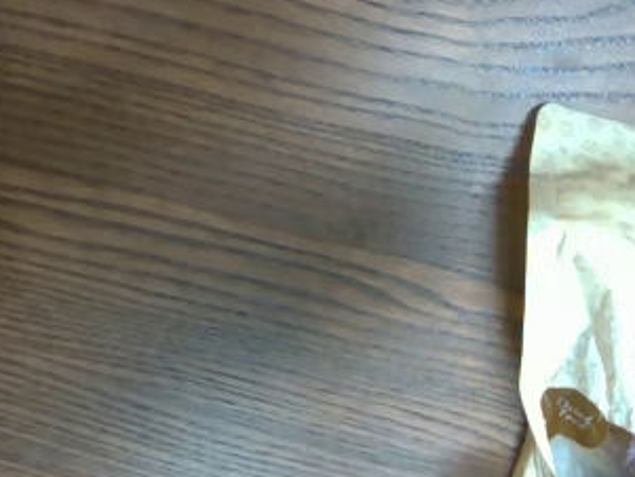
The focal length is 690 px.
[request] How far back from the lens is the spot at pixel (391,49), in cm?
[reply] The depth is 22.9cm.
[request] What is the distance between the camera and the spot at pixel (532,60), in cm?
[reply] 22.9cm.
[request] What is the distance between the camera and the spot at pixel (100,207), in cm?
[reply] Estimated at 24.4cm.
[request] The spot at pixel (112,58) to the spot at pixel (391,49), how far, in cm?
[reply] That's roughly 9.4cm.
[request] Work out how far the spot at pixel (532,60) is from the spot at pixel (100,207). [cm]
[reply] Around 15.8cm, point to point.
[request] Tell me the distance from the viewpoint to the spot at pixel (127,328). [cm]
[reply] Somewhere near 25.3cm.
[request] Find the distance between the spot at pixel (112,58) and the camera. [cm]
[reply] Somewhere near 23.3cm.
